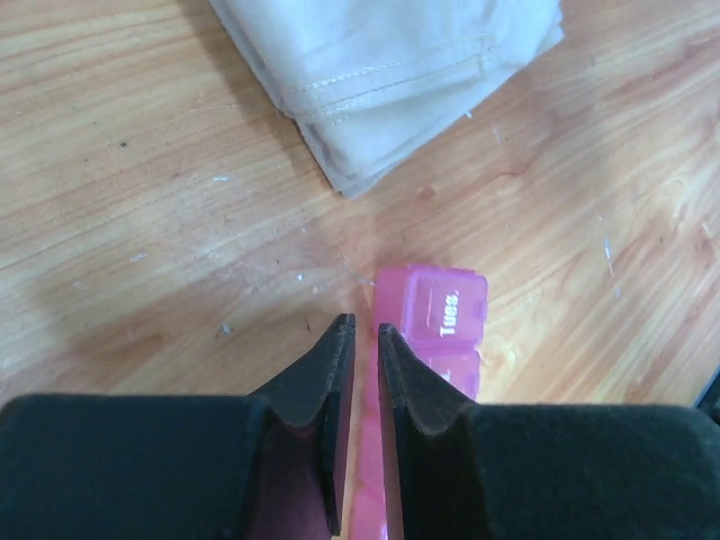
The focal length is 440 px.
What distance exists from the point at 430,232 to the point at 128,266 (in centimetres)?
11.0

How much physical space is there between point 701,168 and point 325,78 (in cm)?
33.7

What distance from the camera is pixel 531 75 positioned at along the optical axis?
0.209 m

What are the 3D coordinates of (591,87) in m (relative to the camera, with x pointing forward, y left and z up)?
(0.237, -0.122, 0.102)

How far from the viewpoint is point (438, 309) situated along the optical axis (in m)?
0.155

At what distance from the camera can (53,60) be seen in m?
0.107

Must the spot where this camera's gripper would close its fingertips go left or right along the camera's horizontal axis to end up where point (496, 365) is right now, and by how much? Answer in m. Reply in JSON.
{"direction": "right", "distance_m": 0.063}

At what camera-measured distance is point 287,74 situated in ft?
0.377

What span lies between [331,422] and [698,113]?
368mm

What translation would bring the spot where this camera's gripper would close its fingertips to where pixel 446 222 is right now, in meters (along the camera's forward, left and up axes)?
(0.035, -0.034, 0.040)

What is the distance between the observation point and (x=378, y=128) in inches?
5.12

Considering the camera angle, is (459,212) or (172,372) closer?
(172,372)

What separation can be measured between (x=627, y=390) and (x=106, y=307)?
0.996 ft

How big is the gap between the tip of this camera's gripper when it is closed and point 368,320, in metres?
0.017

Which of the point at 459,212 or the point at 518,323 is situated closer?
the point at 459,212

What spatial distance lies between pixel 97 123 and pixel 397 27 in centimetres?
8.6

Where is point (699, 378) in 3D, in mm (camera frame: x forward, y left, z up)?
(355, -272, -85)

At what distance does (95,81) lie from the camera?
11.2cm

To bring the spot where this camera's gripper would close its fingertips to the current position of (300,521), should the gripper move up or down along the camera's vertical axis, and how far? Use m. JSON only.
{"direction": "down", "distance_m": 0.018}

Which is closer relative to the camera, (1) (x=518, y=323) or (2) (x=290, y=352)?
(2) (x=290, y=352)

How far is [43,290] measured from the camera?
0.110 meters

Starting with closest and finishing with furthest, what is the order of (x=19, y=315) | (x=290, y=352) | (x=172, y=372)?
(x=19, y=315) < (x=172, y=372) < (x=290, y=352)

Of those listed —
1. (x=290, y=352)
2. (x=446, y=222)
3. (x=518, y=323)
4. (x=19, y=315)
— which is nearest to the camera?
(x=19, y=315)

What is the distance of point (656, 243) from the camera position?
11.59 inches

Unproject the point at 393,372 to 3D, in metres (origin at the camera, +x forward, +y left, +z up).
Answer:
(0.098, -0.006, -0.022)

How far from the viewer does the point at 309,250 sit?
151 millimetres

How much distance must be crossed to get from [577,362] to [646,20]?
0.212 metres
